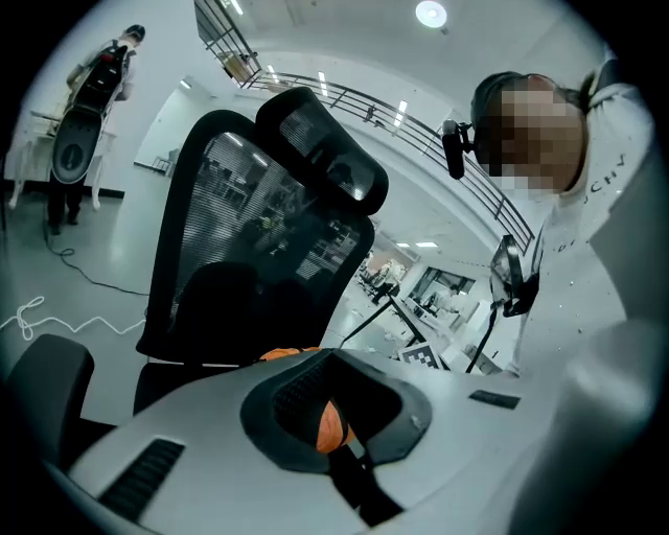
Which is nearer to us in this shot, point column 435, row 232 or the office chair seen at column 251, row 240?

The office chair seen at column 251, row 240.

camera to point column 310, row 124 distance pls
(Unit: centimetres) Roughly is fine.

26 cm.

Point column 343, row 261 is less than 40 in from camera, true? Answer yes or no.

Yes.

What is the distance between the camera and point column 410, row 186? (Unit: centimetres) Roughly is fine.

244 cm.

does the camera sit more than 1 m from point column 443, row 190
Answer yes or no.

Yes.

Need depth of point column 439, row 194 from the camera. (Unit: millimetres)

2156 mm.

